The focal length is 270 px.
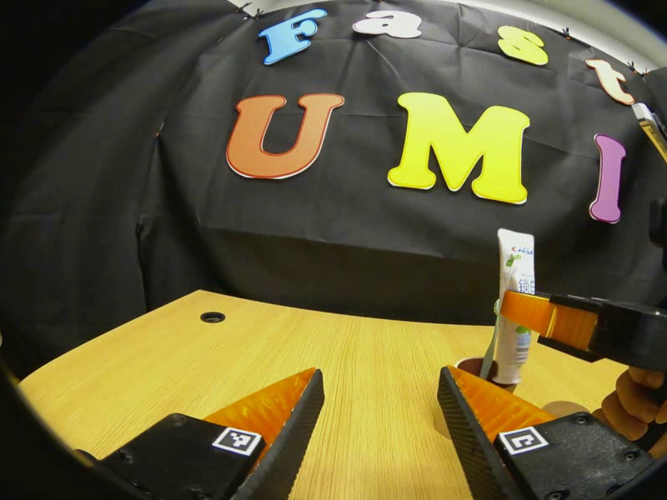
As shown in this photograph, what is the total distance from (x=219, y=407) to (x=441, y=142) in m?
0.68

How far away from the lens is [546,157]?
1.582 ft

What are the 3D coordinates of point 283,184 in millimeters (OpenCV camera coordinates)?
(-119, -172, 599)

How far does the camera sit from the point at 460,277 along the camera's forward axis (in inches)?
21.55

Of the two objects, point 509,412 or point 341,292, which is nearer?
point 509,412

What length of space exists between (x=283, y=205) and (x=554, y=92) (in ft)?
2.89

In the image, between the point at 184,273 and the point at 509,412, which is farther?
the point at 184,273

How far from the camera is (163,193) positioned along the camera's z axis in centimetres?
61.2

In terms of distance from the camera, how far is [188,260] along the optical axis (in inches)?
25.67

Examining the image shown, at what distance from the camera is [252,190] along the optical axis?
0.61m

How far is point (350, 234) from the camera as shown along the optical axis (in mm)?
576

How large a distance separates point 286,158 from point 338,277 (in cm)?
34.0

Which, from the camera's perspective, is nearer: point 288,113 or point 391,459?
point 391,459

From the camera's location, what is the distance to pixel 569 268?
1.640 ft

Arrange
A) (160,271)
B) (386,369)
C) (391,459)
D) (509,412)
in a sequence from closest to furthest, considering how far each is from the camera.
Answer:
(509,412) → (391,459) → (386,369) → (160,271)

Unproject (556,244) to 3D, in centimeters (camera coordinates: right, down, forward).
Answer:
(54.8, -2.7, 49.4)

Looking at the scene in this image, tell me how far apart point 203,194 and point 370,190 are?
16.61 inches

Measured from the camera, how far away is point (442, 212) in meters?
0.55

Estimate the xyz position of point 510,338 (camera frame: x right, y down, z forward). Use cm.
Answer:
(15.5, 9.0, 18.6)

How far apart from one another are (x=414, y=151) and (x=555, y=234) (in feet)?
1.39

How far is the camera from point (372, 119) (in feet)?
1.88

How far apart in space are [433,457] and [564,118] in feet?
3.03

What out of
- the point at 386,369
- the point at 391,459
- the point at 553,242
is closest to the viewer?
the point at 391,459
